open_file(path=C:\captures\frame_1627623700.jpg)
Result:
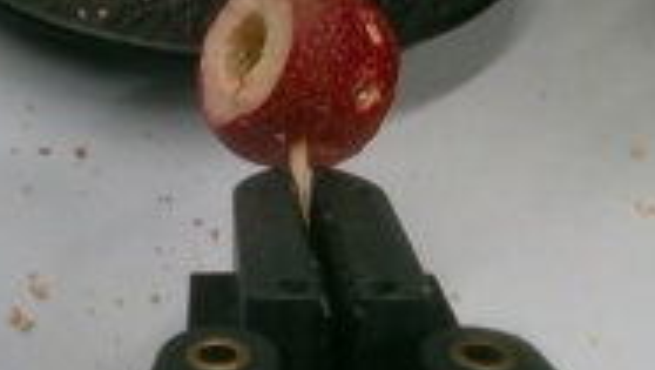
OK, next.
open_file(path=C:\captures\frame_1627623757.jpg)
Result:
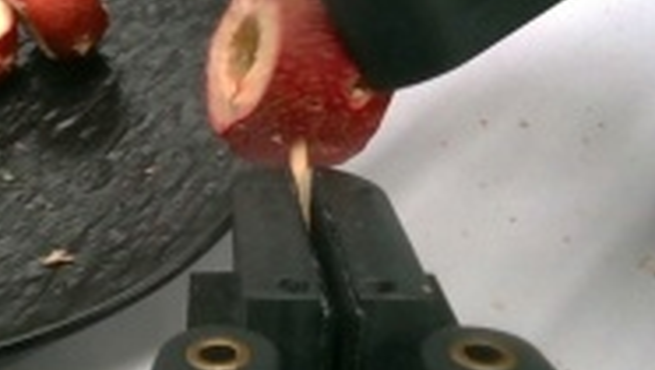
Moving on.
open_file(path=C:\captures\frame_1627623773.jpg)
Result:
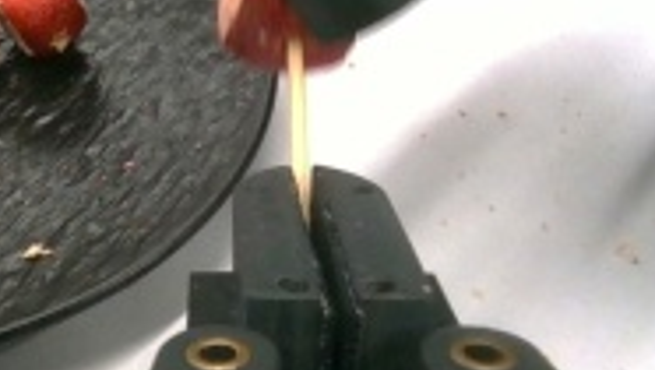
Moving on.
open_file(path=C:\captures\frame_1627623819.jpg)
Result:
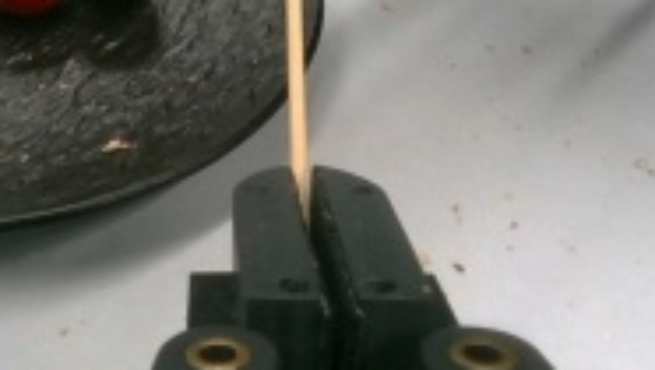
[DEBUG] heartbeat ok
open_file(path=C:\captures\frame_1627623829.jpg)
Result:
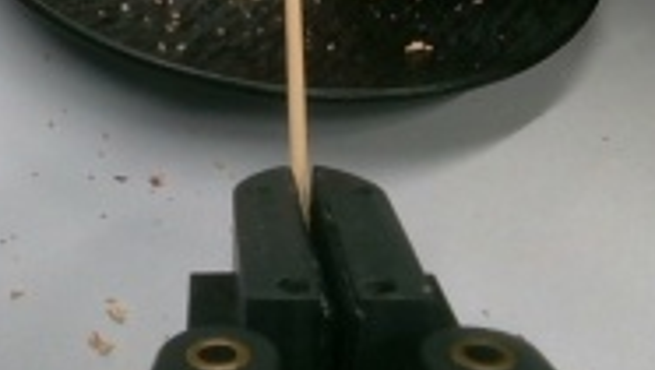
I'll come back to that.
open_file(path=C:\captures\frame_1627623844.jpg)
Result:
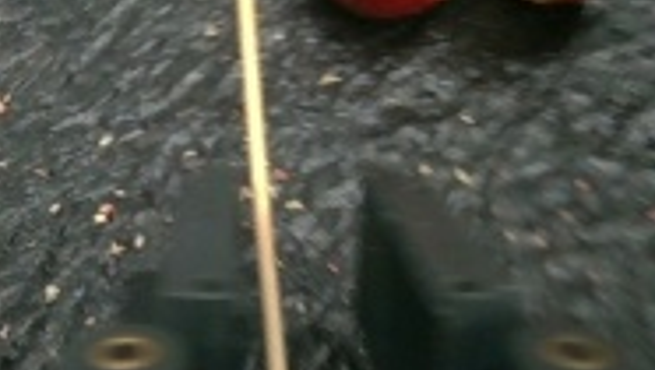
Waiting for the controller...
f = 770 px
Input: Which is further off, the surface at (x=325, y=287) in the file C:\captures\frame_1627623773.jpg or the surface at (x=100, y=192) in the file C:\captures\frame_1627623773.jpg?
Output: The more distant is the surface at (x=100, y=192) in the file C:\captures\frame_1627623773.jpg.
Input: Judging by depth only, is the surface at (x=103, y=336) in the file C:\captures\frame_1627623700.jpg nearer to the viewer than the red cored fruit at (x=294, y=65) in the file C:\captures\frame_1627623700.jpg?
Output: No
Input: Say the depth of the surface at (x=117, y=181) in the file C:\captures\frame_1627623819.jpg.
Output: It's 0.181 m away.
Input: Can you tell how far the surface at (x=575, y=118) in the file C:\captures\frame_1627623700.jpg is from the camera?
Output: Close to 0.222 m.
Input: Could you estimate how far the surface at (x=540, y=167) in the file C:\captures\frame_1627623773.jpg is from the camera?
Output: The camera is 0.243 m from the surface at (x=540, y=167) in the file C:\captures\frame_1627623773.jpg.
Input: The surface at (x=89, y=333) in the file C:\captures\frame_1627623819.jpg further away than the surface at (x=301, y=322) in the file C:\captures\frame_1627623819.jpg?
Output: Yes
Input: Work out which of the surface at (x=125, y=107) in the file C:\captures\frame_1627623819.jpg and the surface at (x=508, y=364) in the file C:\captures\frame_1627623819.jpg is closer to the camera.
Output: Closer: the surface at (x=508, y=364) in the file C:\captures\frame_1627623819.jpg
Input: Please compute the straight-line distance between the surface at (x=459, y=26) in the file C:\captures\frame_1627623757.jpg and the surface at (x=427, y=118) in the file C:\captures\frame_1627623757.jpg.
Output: My estimate is 0.146 m.
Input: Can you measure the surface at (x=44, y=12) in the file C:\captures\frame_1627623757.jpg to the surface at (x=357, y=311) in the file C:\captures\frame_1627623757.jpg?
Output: Around 0.161 m, point to point.
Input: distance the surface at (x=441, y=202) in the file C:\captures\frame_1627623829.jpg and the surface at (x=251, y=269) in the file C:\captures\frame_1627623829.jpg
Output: Straight line: 0.124 m.
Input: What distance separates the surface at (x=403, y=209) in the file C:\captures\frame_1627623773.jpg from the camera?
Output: 0.223 m from the camera.
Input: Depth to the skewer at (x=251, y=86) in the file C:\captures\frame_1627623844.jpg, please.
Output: It's about 0.138 m away.
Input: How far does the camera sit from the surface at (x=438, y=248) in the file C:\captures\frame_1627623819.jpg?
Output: Roughly 0.213 m from the viewpoint.
